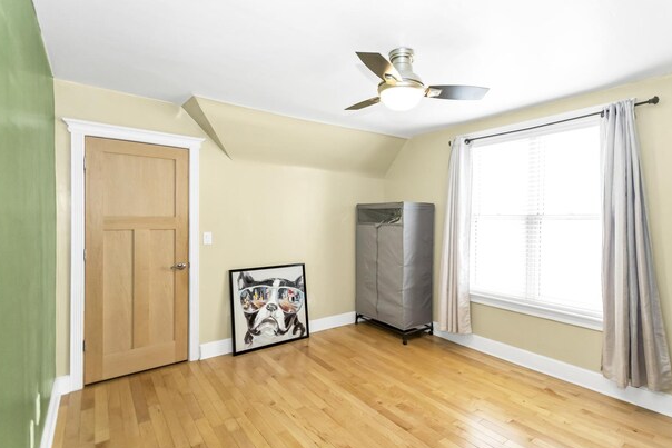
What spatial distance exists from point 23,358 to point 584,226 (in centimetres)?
380

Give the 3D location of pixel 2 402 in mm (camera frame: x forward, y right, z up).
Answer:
(1195, -1093, -587)

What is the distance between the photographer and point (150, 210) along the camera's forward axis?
3236 millimetres

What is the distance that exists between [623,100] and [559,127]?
49 centimetres

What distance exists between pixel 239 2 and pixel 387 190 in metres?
3.50

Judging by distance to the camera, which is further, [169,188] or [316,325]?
[316,325]

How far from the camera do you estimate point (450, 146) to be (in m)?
4.04

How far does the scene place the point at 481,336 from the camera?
12.4 feet

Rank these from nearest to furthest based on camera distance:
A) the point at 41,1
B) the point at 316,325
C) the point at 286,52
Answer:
the point at 41,1
the point at 286,52
the point at 316,325

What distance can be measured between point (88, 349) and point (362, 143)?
3383mm

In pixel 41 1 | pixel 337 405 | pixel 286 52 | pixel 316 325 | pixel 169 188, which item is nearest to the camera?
pixel 41 1

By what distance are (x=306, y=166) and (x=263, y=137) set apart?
2.55ft

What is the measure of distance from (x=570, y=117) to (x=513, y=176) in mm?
706

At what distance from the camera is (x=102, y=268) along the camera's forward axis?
119 inches

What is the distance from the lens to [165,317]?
333cm

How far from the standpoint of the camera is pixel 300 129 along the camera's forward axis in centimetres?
379

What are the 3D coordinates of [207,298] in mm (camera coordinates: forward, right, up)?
(3595, -1283, -743)

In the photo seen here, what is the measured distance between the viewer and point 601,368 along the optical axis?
2.85 metres

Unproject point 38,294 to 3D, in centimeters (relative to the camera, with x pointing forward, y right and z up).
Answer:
(196, -161, -38)

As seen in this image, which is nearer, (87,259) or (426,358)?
(87,259)

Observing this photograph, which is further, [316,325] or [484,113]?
[316,325]

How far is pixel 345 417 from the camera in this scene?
2.56 metres

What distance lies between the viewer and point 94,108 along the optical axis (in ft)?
9.61
